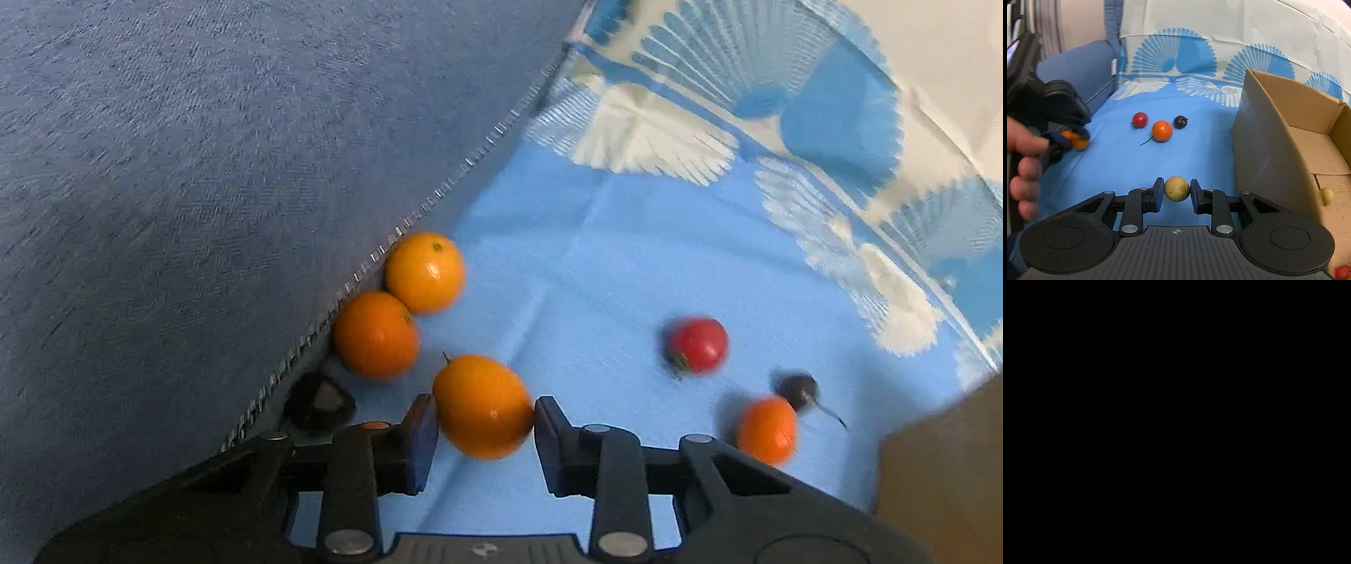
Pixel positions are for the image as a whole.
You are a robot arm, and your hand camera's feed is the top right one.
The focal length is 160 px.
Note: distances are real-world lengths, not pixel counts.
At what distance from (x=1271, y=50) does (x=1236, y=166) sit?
1.448 ft

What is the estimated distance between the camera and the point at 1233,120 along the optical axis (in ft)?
1.16

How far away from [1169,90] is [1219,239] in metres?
0.46

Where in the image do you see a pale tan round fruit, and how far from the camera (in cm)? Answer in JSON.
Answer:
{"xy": [1177, 188], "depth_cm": 12.8}

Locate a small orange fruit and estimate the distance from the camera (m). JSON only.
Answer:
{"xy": [1162, 130], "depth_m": 0.283}

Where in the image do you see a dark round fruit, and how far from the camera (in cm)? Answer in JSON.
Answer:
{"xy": [1180, 122], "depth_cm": 31.9}

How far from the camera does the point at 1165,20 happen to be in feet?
1.31

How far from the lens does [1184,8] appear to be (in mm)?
374

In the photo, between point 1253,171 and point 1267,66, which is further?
point 1267,66

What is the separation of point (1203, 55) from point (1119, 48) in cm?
28.6

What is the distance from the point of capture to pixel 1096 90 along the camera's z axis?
0.39 meters

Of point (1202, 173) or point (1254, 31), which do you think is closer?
point (1202, 173)

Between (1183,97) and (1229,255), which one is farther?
(1183,97)

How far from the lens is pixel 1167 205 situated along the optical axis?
0.21 metres

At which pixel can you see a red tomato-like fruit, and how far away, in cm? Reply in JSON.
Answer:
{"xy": [1140, 120], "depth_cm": 31.6}

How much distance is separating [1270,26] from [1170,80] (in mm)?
406

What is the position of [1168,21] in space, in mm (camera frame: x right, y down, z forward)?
(-29, -391, 400)

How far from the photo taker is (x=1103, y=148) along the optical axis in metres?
0.28

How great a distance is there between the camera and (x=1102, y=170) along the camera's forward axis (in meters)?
0.24

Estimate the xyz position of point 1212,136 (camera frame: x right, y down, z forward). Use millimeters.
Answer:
(70, -16, 312)

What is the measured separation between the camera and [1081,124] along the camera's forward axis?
7.60 inches

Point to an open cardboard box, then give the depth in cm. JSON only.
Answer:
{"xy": [1276, 134], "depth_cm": 13.2}
